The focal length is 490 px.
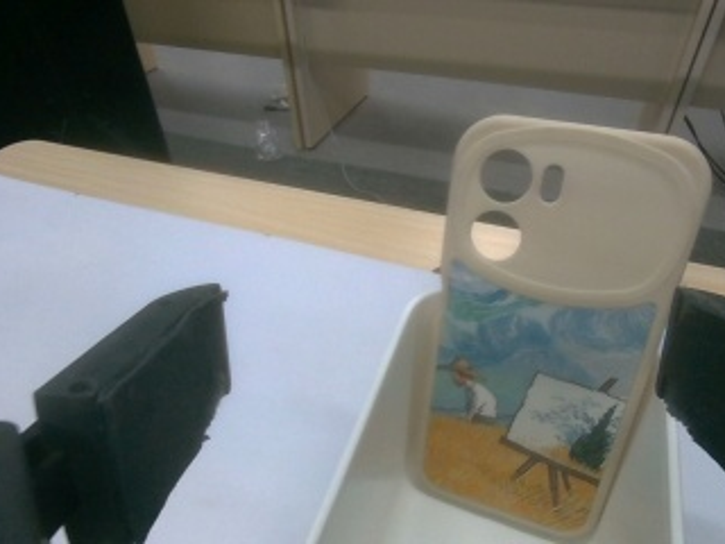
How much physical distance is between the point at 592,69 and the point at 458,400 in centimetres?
141.1

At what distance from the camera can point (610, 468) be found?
0.186 meters

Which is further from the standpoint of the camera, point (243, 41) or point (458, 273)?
point (243, 41)

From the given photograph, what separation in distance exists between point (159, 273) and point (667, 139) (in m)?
0.338

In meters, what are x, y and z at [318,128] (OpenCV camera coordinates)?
(-0.162, -0.541, 1.865)

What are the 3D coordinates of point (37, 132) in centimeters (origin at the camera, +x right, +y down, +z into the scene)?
(-88.3, -38.0, 139.7)

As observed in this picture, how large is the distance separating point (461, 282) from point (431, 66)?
1491mm

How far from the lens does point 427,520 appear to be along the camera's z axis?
0.224 m

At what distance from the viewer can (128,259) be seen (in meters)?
0.390

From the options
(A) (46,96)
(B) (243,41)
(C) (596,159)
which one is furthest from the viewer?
(B) (243,41)

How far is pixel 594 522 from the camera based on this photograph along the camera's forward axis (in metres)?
0.198

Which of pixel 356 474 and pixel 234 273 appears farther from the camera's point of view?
pixel 234 273

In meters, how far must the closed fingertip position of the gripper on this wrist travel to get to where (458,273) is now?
0.075

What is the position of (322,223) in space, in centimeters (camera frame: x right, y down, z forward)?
(-3.5, -4.4, 44.5)

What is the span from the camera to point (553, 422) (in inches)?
7.41

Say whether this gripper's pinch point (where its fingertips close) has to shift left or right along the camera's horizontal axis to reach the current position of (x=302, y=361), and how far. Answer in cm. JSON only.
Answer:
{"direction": "left", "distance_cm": 5.3}

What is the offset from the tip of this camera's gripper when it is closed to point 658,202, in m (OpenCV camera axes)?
(0.076, -0.028, 0.036)

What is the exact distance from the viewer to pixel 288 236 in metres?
0.430

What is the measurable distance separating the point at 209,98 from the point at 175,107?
15.7 centimetres

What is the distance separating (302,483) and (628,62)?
1.436 metres

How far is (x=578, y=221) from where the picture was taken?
15.9 cm

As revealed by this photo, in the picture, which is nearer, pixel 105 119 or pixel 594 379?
pixel 594 379

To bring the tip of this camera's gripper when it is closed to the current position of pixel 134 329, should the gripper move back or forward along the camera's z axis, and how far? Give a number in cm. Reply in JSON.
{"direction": "back", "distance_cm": 3.6}

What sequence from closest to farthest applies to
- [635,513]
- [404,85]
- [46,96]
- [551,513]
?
[635,513], [551,513], [46,96], [404,85]

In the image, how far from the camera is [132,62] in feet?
4.263

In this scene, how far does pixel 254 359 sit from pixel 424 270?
134 mm

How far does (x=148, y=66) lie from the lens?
2570 mm
